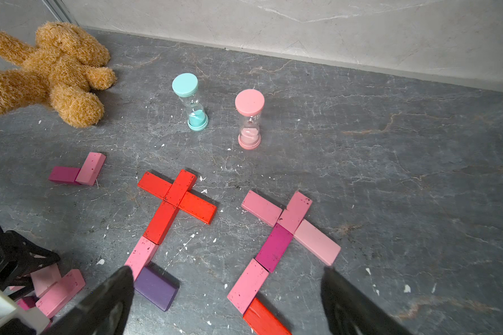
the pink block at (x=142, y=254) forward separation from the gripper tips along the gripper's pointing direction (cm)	14.1
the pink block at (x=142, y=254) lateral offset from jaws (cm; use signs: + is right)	-13.5
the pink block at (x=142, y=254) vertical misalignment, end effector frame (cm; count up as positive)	-15.3
